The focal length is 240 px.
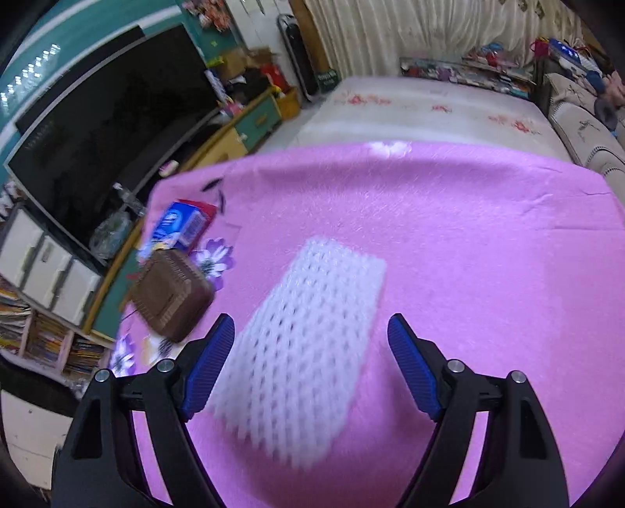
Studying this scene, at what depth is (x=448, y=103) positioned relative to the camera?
1.163 meters

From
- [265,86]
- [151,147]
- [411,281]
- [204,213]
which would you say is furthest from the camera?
[265,86]

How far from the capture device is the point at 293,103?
179.6 cm

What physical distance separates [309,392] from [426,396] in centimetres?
8.1

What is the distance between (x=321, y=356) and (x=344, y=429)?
0.161 feet

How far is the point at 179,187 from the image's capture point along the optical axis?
0.268 m

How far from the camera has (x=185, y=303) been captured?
0.164 m

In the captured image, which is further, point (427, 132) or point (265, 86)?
point (265, 86)

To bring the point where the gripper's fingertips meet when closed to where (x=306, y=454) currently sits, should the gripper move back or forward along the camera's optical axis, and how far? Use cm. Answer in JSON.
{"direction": "back", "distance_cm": 2.2}

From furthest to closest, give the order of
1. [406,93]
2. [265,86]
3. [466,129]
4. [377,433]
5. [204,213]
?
[265,86] > [406,93] > [466,129] > [204,213] > [377,433]

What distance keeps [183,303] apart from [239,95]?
5.991ft

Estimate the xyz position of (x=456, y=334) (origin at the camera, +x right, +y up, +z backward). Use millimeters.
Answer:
(88, -48, -121)

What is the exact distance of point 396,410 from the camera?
11.0 cm

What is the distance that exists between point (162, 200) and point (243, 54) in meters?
1.893

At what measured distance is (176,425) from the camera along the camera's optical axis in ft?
0.149

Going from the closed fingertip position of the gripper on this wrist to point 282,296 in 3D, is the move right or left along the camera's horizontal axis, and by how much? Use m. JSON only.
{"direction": "left", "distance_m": 0.021}

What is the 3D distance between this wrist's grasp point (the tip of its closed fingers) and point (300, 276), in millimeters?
47

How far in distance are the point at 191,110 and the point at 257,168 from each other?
1.669m

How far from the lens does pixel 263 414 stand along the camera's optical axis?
12.6 cm

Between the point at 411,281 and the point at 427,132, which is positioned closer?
the point at 411,281

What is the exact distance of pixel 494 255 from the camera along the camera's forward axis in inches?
5.28

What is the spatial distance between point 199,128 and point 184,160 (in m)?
0.428

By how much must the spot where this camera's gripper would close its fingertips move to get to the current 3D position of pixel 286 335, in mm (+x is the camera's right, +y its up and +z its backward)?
(-17, -15, -20)

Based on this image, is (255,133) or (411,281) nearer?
(411,281)

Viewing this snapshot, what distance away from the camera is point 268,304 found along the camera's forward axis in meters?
0.166

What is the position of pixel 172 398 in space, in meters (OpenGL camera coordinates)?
(-0.044, -0.046, -0.057)

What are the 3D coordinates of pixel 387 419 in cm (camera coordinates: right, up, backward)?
(4.4, -9.3, -10.9)
